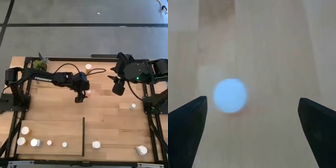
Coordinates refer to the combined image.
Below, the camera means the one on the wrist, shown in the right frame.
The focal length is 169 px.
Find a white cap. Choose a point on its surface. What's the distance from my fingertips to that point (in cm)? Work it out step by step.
Where the fingertips would meet: pixel (253, 105), depth ≈ 11.0 cm
White cap: pixel (230, 95), depth ≈ 12.7 cm
Ahead = object depth - fingertip depth = 12.7 - 11.0 = 1.7 cm
Right of the fingertips ≈ -1.6 cm
Down from the fingertips ≈ -0.4 cm
Straight-line distance = √(ahead² + right² + down²) = √(1.7² + (-1.6)² + (-0.4)²) = 2.4 cm
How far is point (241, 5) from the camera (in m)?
0.226
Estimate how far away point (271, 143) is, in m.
0.175
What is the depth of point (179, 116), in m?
0.075
